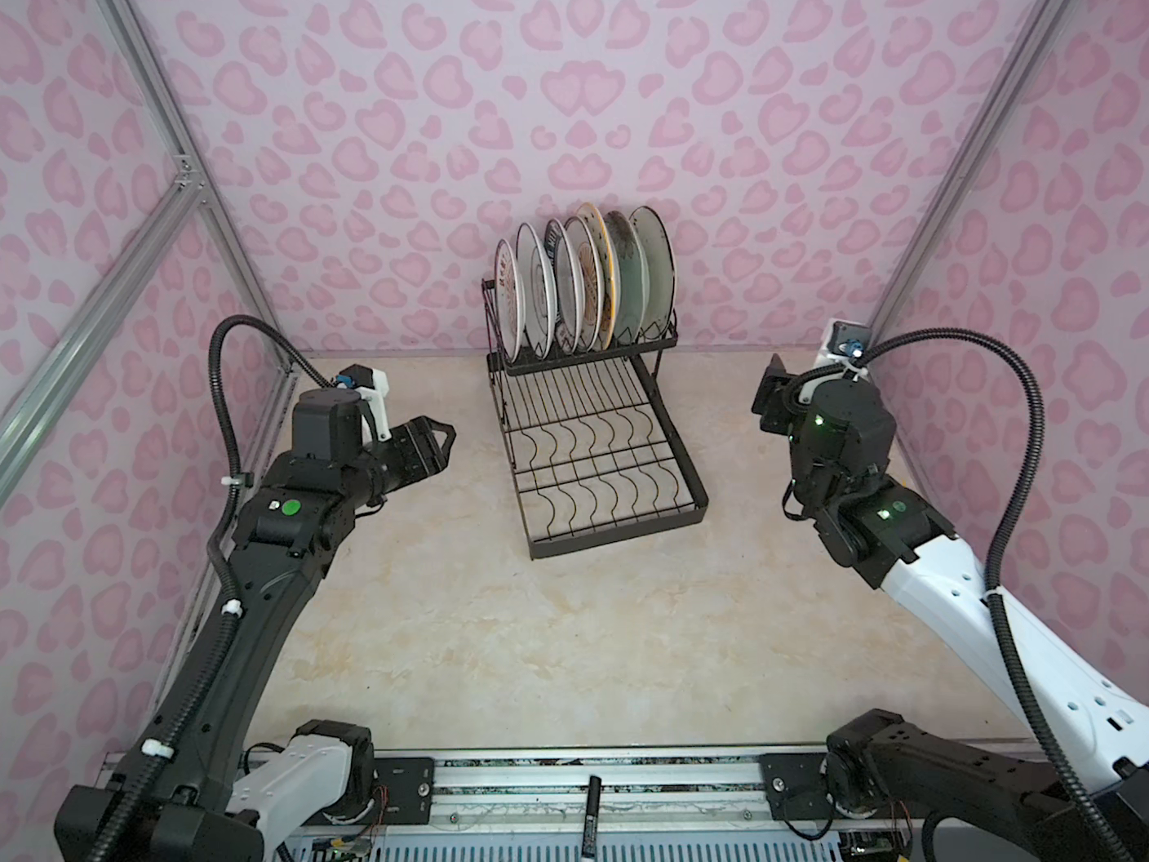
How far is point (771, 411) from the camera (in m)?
0.666
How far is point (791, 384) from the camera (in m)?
0.616
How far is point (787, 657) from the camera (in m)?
0.855
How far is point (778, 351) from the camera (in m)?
1.243
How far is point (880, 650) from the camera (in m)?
0.860
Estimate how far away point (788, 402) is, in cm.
62.9
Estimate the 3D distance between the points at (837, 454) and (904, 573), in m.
0.109
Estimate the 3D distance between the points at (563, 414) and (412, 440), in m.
0.476
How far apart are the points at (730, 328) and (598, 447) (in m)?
0.395
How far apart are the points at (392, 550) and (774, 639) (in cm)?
58.5
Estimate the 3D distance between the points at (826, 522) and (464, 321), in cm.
83.8
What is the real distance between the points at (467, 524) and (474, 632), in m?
0.174
